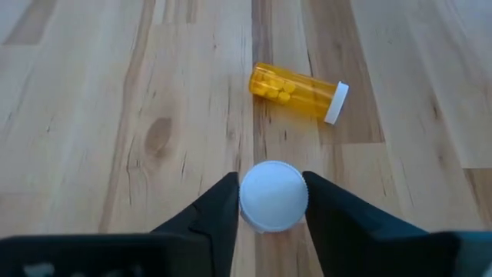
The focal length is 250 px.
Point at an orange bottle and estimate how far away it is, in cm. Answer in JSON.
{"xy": [296, 91], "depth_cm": 16.7}
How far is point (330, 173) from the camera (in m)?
0.159
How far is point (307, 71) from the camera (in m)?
0.191
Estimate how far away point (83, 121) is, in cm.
17.8
